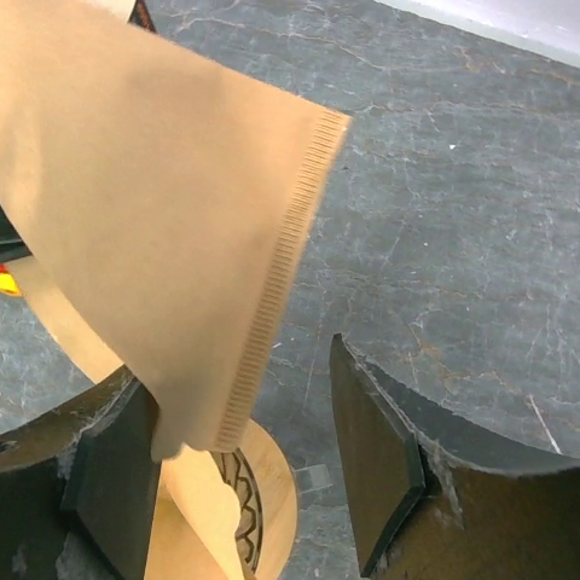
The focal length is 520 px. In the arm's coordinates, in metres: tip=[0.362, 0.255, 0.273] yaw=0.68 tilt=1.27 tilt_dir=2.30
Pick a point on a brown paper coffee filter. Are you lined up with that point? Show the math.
Brown paper coffee filter: pixel (154, 160)
Going straight down, the gripper lands at: (250, 350)
Gap right in the image: about -0.016 m
Gap up in the image: about 0.036 m
Image right, in the arm's axes = (cos(yaw), sin(yaw)) = (cos(0.68), sin(0.68)) = (0.778, 0.629)
Image up, in the arm's axes = (-sin(yaw), cos(yaw)) = (-0.629, 0.778)
Move = gap right * image right + gap up * image up = -0.016 * (0.778, 0.629) + 0.036 * (-0.629, 0.778) = (-0.035, 0.018) m
New position = tip + move = (0.362, 0.255) + (-0.035, 0.018) = (0.327, 0.273) m
Length of the move = sqrt((-0.035)^2 + 0.018^2) = 0.039 m
Lined up (within 0.02 m)? 0.039 >= 0.02, so no
